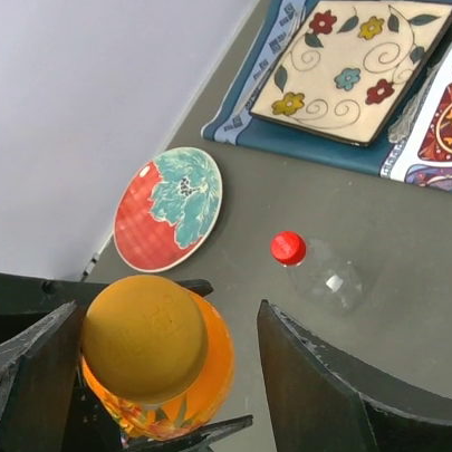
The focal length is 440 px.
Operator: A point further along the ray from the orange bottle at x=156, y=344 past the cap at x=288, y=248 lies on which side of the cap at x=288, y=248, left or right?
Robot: right
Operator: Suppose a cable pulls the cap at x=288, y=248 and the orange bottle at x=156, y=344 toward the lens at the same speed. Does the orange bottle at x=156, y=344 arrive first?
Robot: yes
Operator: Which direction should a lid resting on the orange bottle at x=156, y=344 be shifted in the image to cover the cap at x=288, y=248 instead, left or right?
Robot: right
